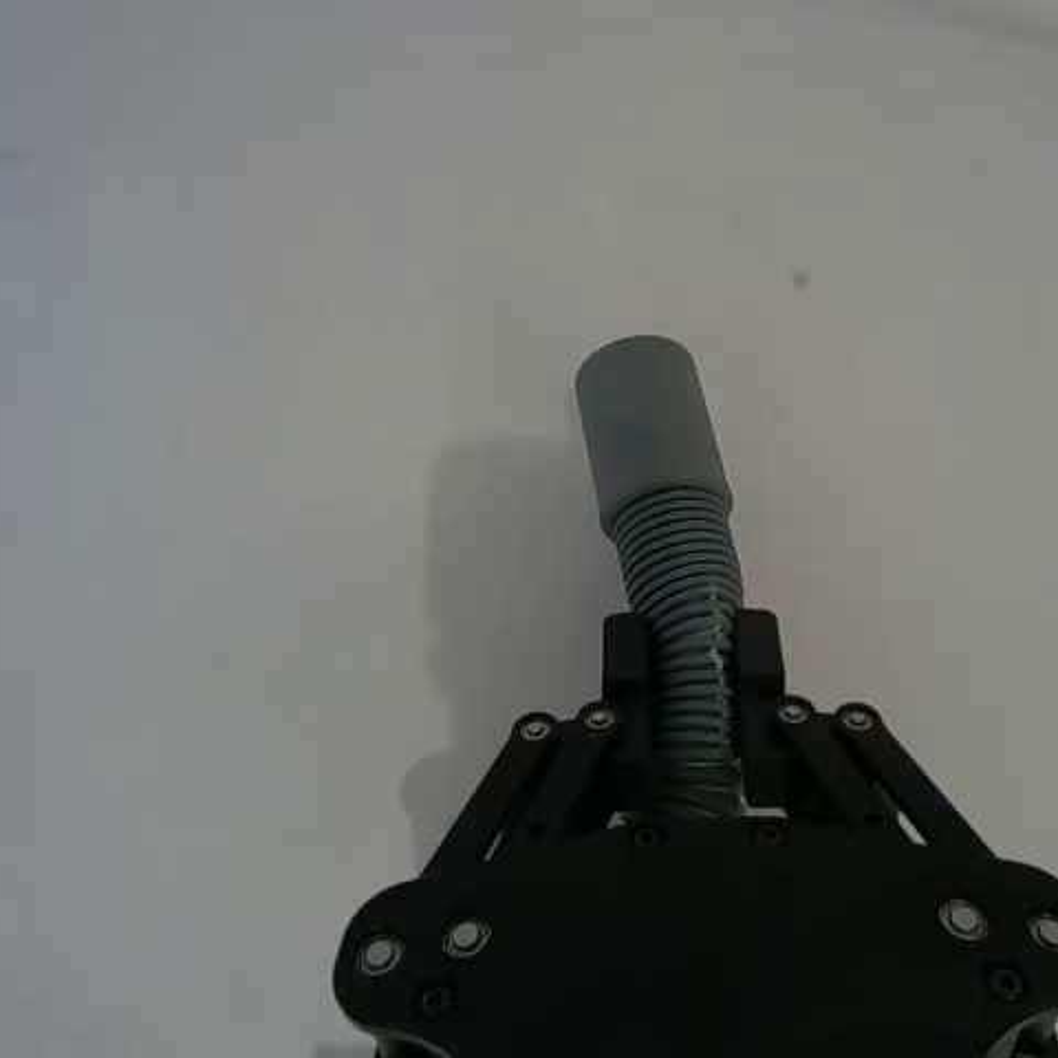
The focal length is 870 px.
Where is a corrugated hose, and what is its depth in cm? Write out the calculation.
Pixel: (695, 578)
Edges: (624, 587), (739, 567)
Size in pixels = √((739 − 624)² + (587 − 567)²) = 117 px
True size ≈ 2.4 cm
Depth = focal length × true size / size in pixels = 870 × 2.4 / 117 = 17.8 cm
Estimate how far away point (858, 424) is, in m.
0.212
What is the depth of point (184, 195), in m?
0.246
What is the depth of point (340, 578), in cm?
19.0
